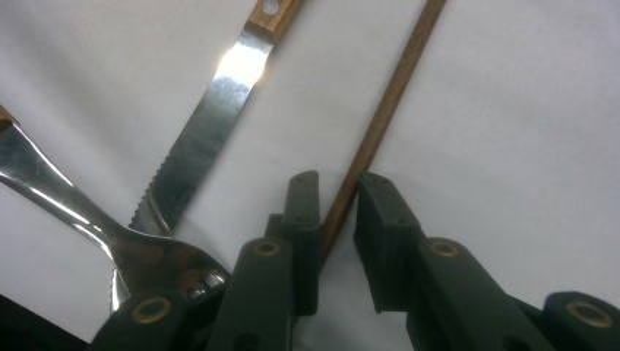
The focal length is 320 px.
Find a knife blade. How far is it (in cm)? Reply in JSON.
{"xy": [208, 129], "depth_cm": 11.2}
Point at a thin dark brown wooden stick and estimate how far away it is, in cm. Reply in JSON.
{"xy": [418, 40], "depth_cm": 12.4}
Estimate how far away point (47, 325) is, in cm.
9.9
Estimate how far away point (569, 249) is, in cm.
11.4
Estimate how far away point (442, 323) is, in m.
0.05
